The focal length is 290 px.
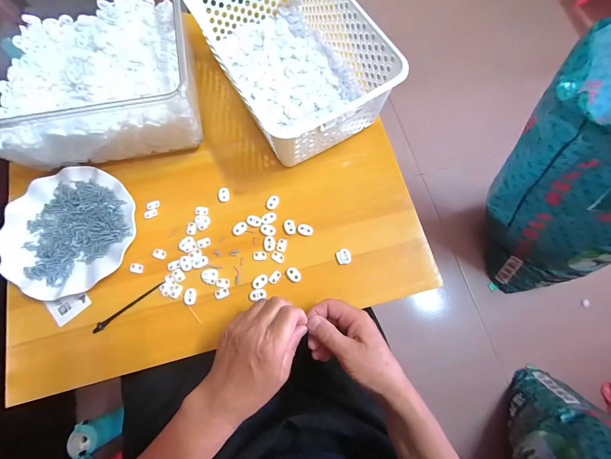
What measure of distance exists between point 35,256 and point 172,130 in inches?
10.39

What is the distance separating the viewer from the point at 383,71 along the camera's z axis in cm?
41.3

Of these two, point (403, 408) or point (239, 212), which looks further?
point (239, 212)

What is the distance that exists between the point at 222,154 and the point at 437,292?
2.855ft

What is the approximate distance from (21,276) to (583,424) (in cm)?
108.3

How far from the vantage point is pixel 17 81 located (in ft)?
1.384

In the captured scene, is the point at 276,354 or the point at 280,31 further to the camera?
the point at 280,31

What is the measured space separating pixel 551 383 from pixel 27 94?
126.8 centimetres

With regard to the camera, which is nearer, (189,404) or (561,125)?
(189,404)

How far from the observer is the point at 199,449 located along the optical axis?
280mm

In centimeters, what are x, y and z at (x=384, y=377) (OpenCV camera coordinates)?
(8.3, 15.7, 30.7)

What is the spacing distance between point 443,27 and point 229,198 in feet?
6.138

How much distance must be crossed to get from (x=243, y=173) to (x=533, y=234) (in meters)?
0.722

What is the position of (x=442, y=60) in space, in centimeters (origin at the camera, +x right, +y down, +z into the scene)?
(81.9, -101.1, 174.1)

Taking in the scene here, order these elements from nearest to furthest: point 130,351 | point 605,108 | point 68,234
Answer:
point 130,351, point 68,234, point 605,108

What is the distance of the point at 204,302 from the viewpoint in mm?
402

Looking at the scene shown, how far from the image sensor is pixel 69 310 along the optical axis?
0.400 metres

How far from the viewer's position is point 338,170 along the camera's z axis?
45.3cm

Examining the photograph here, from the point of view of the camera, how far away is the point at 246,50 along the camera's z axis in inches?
19.40

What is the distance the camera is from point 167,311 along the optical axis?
0.395 meters

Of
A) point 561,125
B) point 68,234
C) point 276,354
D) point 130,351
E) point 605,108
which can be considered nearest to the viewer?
point 276,354

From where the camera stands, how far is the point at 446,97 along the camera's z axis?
1.830 meters

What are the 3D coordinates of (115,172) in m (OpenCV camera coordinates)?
(-0.292, -0.088, 0.446)
